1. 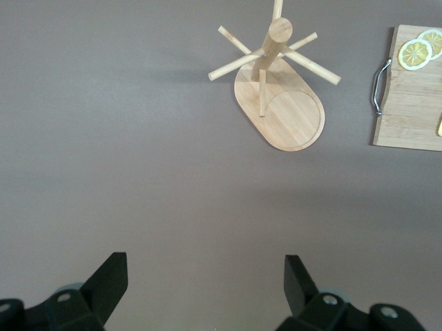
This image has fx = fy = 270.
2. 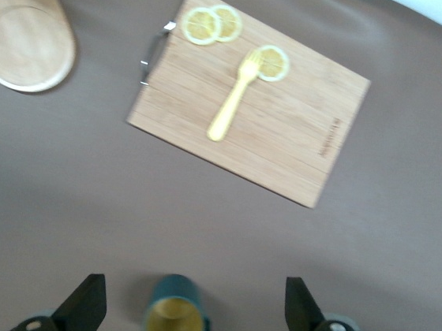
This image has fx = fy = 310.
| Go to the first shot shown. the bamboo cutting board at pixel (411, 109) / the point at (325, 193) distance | 24.5cm. |
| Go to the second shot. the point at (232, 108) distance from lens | 48.7cm. |
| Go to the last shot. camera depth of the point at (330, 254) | 52.4cm. |
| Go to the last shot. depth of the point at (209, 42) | 48.3cm. |
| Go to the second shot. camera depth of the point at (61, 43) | 46.6cm. |
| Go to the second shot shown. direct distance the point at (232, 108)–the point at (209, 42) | 10.8cm. |
